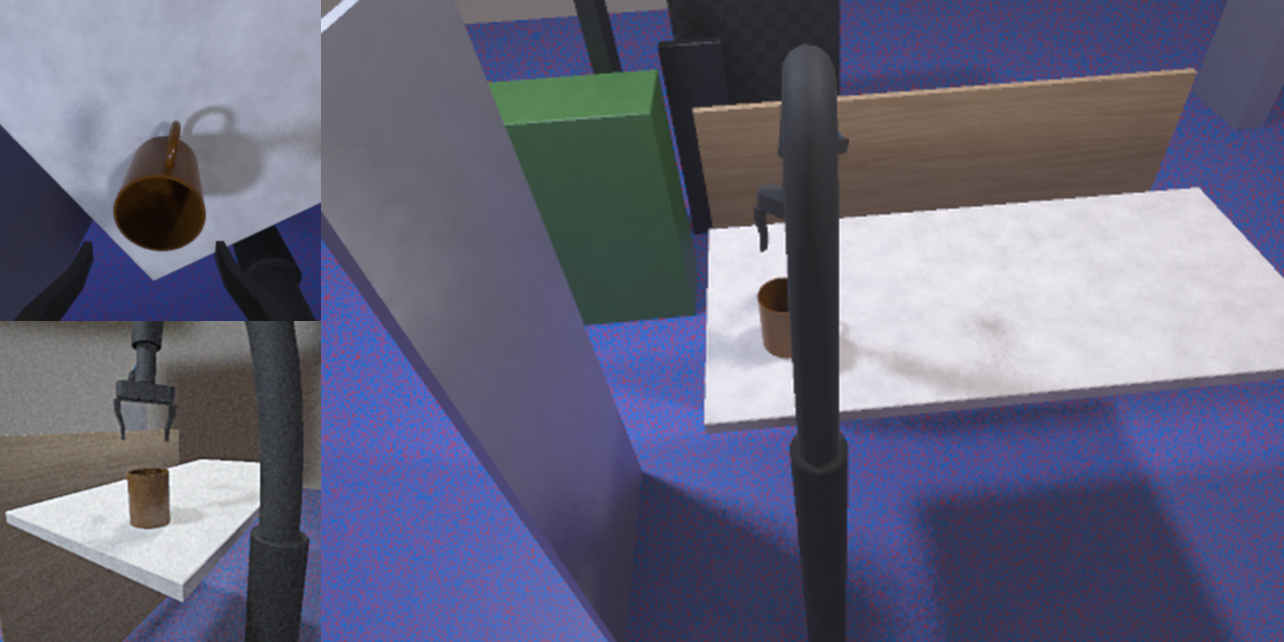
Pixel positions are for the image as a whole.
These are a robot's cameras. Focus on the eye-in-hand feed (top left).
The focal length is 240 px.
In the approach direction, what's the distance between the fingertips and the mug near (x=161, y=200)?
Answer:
16.0 cm
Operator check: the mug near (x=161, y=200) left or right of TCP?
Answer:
right
